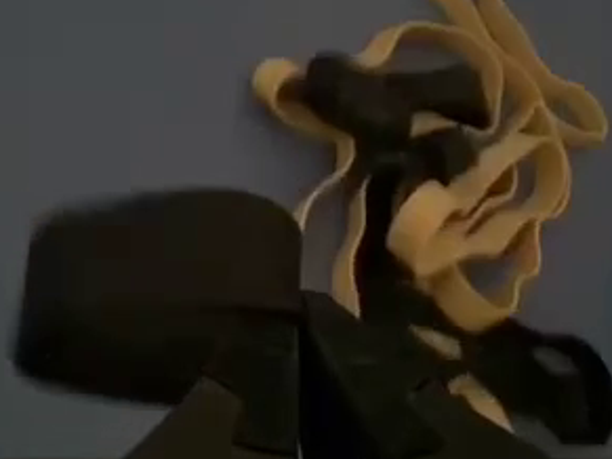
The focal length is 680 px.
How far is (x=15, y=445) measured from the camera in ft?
0.67

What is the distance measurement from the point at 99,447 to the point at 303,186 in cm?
13.7

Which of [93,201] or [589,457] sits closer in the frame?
[93,201]

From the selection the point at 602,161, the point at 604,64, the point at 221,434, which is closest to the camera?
the point at 221,434

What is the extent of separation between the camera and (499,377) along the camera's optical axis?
301 millimetres

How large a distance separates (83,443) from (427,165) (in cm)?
18.0

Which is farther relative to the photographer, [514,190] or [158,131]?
[514,190]

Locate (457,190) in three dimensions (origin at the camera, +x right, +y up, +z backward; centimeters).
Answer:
(6.5, 1.7, -30.4)

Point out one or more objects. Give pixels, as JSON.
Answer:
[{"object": "blurred black band", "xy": [158, 285]}, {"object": "black rubber band", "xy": [251, 308]}]

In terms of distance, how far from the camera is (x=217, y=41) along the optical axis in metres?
0.30

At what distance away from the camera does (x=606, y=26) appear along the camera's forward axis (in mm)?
482

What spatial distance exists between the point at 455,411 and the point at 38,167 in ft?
0.67

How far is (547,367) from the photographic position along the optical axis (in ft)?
1.04

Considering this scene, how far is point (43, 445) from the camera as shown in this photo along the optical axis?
210 mm

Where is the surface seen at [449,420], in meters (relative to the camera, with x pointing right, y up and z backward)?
(0.014, -0.018, -0.068)

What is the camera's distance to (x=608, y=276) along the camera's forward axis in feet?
1.29

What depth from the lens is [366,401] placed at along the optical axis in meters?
0.07

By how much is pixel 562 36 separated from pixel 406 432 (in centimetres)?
43.7
